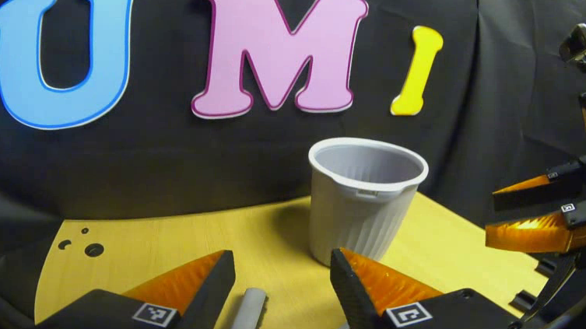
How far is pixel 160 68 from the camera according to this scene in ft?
1.182

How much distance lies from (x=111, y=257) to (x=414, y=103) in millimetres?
935

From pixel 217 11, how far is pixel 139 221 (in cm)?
61.0

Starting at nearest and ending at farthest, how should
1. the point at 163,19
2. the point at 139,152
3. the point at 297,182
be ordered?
the point at 163,19 < the point at 139,152 < the point at 297,182

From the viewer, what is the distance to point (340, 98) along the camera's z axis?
54.2cm

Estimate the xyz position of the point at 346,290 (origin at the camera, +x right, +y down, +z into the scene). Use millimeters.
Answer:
(28, 75, 113)

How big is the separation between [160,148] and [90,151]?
0.516ft

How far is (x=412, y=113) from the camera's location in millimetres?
679

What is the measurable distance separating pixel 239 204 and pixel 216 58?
0.416 m

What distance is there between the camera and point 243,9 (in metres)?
0.352

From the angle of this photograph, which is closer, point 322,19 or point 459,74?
point 322,19

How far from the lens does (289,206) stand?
2.444 ft

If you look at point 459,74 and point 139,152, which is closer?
point 139,152

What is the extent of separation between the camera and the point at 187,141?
1.521 feet

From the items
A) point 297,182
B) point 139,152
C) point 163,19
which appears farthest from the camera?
point 297,182

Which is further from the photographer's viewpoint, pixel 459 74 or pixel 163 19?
pixel 459 74

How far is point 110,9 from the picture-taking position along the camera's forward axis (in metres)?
0.242

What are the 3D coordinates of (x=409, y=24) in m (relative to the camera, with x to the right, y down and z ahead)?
(0.315, -0.404, 0.502)

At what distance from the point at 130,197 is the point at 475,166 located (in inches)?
49.49

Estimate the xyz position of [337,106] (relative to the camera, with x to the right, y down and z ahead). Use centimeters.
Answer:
(10.3, -14.9, 55.2)

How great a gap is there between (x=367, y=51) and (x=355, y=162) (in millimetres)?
298

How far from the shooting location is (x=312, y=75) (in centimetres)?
48.9

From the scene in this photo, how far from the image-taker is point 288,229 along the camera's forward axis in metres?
0.649
